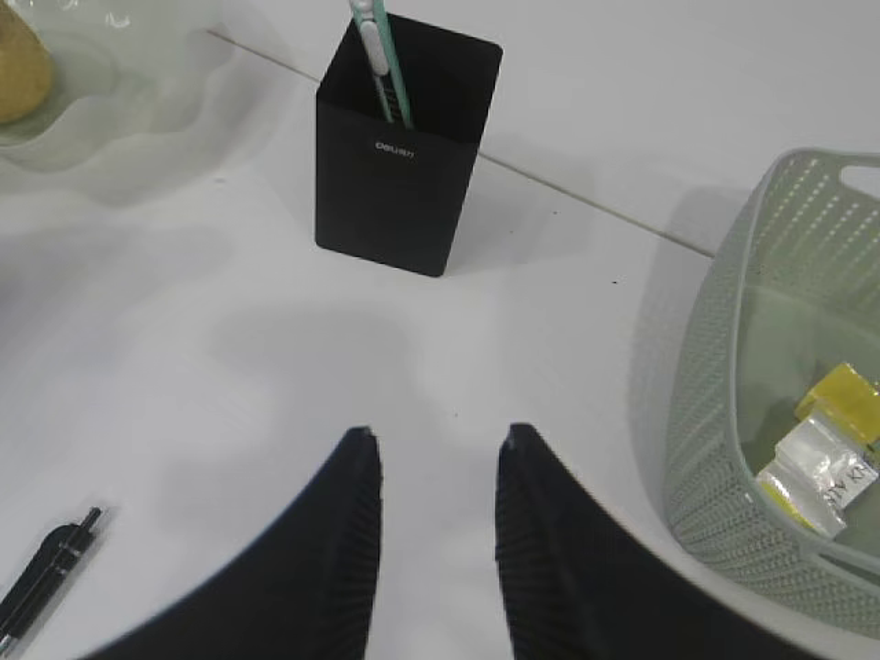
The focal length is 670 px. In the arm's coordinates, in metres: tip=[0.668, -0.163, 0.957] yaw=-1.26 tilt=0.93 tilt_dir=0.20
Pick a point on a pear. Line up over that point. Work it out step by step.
Pear: at (25, 61)
Where the gripper would land: (364, 574)
Gap right in the image ~ -0.192 m
Gap up in the image ~ 0.258 m
Image right, in the arm's axes = (cos(yaw), sin(yaw)) = (cos(-1.26), sin(-1.26)) = (0.306, -0.952)
Image up, in the arm's axes = (-sin(yaw), cos(yaw)) = (0.952, 0.306)
Move = gap right * image right + gap up * image up = -0.192 * (0.306, -0.952) + 0.258 * (0.952, 0.306) = (0.187, 0.262) m
Goal = tip + move = (0.668, -0.163) + (0.187, 0.262) = (0.855, 0.099) m
Length of the move = sqrt(0.187**2 + 0.262**2) = 0.322 m
Already lined up (within 0.02 m)? 0.322 >= 0.02, so no
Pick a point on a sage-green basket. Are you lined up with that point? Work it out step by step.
Sage-green basket: at (787, 308)
Where the gripper would land: (364, 574)
Gap right in the image ~ 0.240 m
Gap up in the image ~ 0.145 m
Image right, in the arm's axes = (cos(yaw), sin(yaw)) = (cos(-1.26), sin(-1.26)) = (0.306, -0.952)
Image up, in the arm's axes = (-sin(yaw), cos(yaw)) = (0.952, 0.306)
Move = gap right * image right + gap up * image up = 0.240 * (0.306, -0.952) + 0.145 * (0.952, 0.306) = (0.211, -0.184) m
Goal = tip + move = (0.668, -0.163) + (0.211, -0.184) = (0.879, -0.347) m
Length of the move = sqrt(0.211**2 + (-0.184)**2) = 0.280 m
Lined up (within 0.02 m)? 0.280 >= 0.02, so no
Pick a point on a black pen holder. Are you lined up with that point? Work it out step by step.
Black pen holder: at (392, 182)
Where the gripper would land: (364, 574)
Gap right in the image ~ 0.004 m
Gap up in the image ~ 0.168 m
Image right, in the arm's axes = (cos(yaw), sin(yaw)) = (cos(-1.26), sin(-1.26)) = (0.306, -0.952)
Image up, in the arm's axes = (-sin(yaw), cos(yaw)) = (0.952, 0.306)
Move = gap right * image right + gap up * image up = 0.004 * (0.306, -0.952) + 0.168 * (0.952, 0.306) = (0.161, 0.048) m
Goal = tip + move = (0.668, -0.163) + (0.161, 0.048) = (0.829, -0.115) m
Length of the move = sqrt(0.161**2 + 0.048**2) = 0.168 m
Lined up (within 0.02 m)? 0.168 >= 0.02, so no
